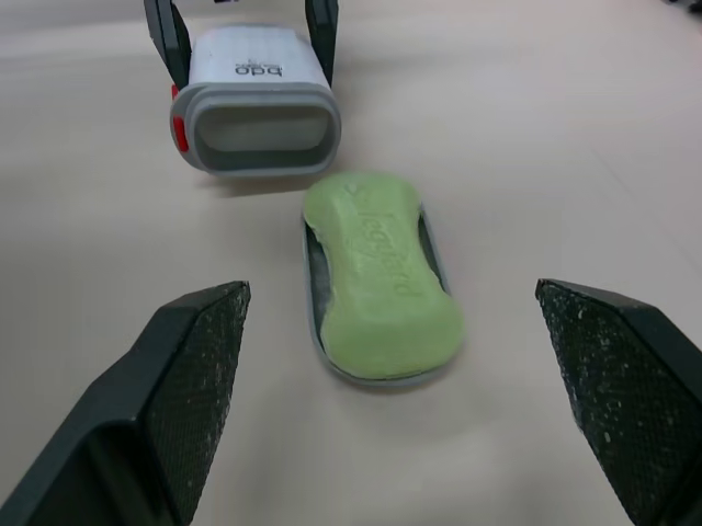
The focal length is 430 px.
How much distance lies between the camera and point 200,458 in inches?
2.85

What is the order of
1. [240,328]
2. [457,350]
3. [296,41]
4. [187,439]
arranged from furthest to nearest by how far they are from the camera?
[296,41] > [457,350] > [240,328] > [187,439]

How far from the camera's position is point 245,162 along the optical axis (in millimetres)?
187

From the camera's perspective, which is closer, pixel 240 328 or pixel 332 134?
pixel 240 328

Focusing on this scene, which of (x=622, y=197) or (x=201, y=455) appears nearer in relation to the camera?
(x=201, y=455)

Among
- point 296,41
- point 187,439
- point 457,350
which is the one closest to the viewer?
point 187,439

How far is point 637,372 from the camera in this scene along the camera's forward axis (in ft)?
0.217

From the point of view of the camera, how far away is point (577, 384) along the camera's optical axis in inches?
3.39

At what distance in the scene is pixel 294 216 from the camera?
188mm

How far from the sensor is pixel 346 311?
0.137 meters

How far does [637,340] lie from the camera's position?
67 mm

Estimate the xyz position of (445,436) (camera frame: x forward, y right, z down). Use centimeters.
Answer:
(12.7, 2.8, 5.1)

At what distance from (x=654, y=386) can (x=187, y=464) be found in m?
0.072

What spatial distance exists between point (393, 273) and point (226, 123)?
94 millimetres

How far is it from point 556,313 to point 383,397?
62mm

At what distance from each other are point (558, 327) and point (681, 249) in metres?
0.134

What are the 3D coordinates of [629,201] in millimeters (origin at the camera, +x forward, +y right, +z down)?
(203, 132, -30)

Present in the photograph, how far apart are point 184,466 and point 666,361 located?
0.074 m

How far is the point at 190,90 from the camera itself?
0.165 m

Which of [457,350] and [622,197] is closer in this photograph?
[457,350]

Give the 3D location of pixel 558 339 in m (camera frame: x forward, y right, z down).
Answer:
(0.094, 0.045, 0.017)

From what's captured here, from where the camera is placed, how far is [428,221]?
0.598 feet

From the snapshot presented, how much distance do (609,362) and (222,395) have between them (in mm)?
71
